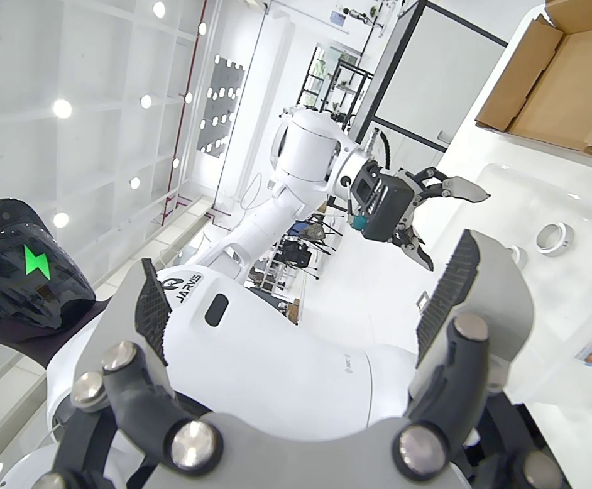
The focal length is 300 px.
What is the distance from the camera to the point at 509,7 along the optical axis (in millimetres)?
2114

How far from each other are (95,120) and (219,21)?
333.8 centimetres

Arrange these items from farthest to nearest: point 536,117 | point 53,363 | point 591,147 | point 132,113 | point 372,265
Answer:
point 132,113 → point 372,265 → point 536,117 → point 53,363 → point 591,147

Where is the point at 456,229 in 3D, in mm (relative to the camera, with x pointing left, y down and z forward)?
(-264, -25, 491)

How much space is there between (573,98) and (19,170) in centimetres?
479.6

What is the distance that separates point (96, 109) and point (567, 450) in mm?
5328

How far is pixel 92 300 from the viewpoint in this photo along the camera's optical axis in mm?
519

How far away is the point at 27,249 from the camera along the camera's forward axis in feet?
1.526

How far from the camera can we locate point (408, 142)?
3.382ft

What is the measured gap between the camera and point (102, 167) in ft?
15.481

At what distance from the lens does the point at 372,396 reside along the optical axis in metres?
0.448

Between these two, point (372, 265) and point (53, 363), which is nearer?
point (53, 363)

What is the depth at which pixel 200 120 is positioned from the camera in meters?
6.325

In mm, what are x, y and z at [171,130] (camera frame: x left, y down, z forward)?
(2510, -2230, 6019)

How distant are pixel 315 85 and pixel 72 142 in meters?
4.225

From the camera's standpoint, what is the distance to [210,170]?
6.652 m

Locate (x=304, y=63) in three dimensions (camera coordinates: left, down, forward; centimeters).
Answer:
(-10.5, -358.3, 590.4)

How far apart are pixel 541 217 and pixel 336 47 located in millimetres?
6535

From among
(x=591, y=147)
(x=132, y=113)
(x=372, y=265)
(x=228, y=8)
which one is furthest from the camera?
(x=228, y=8)

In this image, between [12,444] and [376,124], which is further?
[12,444]

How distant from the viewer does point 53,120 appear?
3.670 meters

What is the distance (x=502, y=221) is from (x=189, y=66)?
6730 millimetres

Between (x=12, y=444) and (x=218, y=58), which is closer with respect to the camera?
(x=12, y=444)
